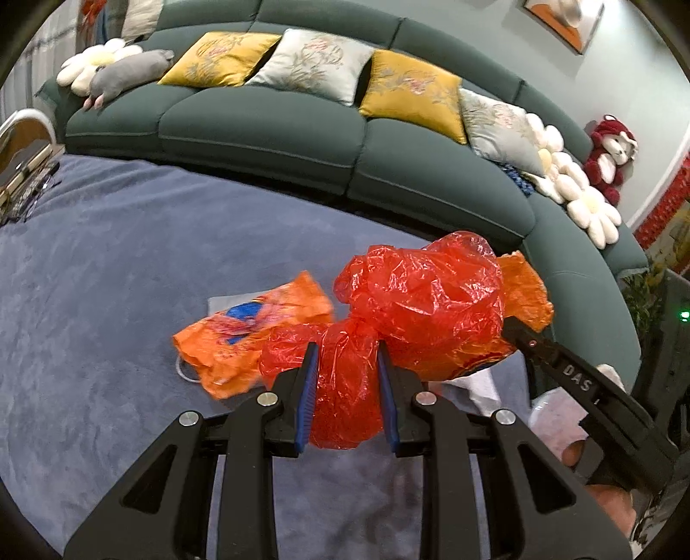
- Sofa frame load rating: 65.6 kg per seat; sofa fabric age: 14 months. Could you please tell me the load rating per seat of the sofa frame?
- The sofa frame's load rating is 65.6 kg per seat.
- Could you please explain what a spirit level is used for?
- A spirit level is used to check whether a surface is perfectly horizontal or vertical.
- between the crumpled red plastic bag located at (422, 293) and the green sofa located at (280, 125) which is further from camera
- the green sofa
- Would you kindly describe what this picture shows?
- A black gripper holds a crumpled red plastic bag above a table covered with a blue-grey cloth, with orange packaging nearby and a long green sofa with cushions and plush toys behind.
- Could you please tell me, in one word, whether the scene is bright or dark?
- Bright
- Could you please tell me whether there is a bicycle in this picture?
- No, there isn't.
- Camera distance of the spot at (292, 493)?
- 166 mm
